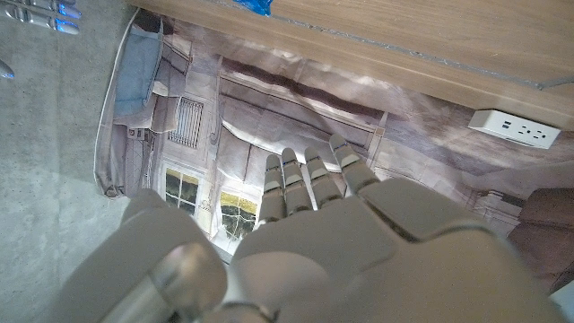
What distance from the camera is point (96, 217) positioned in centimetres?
107.8

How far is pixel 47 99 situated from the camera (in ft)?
2.43

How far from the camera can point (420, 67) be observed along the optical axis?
40.6 cm

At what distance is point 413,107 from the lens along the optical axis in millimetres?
599

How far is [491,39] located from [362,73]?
1.248 ft

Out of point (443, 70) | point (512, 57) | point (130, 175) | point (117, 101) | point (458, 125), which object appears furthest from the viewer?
point (130, 175)

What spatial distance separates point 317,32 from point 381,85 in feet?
1.03

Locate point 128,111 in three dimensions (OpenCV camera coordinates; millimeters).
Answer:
(-705, -229, 919)

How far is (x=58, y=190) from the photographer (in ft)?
2.85

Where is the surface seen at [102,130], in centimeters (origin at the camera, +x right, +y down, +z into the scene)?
(-83.8, -15.2, 93.5)

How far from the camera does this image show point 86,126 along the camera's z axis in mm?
886

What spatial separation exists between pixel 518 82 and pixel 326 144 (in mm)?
420

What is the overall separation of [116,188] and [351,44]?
4.107ft

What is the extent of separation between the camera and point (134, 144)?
3.189ft

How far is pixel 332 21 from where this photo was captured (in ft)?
1.13

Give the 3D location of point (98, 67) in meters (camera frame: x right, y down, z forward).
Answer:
(-0.788, -0.386, 0.858)

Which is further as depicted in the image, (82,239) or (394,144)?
(82,239)

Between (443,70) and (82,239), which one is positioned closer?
(443,70)

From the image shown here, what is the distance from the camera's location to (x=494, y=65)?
297 millimetres

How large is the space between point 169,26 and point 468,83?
1.02 meters

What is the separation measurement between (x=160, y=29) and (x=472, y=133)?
1180 mm

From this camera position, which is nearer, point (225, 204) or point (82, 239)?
point (225, 204)

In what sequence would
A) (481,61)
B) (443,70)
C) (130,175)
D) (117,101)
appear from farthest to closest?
(130,175)
(117,101)
(443,70)
(481,61)
